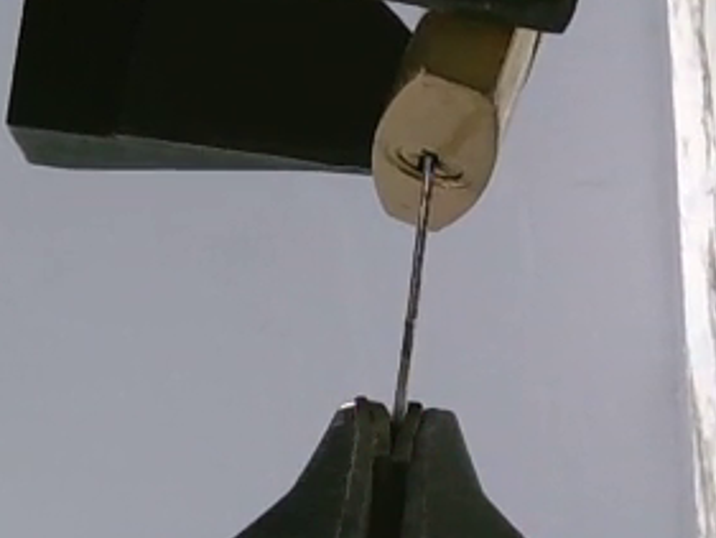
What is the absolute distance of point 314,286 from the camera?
72.2 cm

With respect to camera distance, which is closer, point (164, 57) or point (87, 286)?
point (164, 57)

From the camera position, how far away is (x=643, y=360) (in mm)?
732

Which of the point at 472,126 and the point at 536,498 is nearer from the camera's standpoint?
the point at 472,126

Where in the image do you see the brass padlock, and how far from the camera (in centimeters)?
(449, 136), 12.6 centimeters

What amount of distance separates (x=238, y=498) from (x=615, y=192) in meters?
0.361

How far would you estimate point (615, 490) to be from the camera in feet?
2.488

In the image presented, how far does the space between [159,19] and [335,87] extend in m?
0.031

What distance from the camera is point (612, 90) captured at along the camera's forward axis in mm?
684

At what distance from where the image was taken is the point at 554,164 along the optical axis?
69.8cm

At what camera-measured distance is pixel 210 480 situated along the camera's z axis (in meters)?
0.758

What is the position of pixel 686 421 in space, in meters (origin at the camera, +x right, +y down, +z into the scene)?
(0.252, 0.117, 0.742)

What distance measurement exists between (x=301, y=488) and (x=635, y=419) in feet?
2.229

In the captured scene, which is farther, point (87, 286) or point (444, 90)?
point (87, 286)

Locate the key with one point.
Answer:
[414,289]

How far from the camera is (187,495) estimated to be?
76.1cm

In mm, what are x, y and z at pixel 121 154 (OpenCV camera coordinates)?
(-39, -19, 172)

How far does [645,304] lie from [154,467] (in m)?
0.384

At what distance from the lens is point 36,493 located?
756 millimetres
